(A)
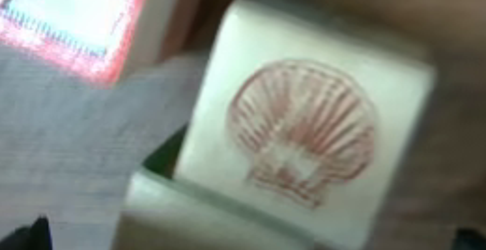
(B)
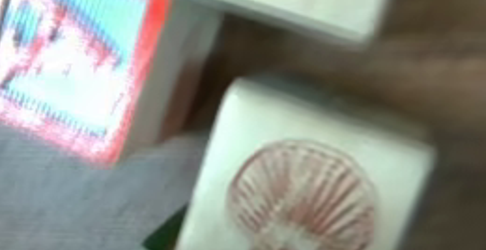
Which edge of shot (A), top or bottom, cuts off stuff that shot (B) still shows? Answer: top
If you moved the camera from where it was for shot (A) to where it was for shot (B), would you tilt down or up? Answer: up
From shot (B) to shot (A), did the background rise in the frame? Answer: yes
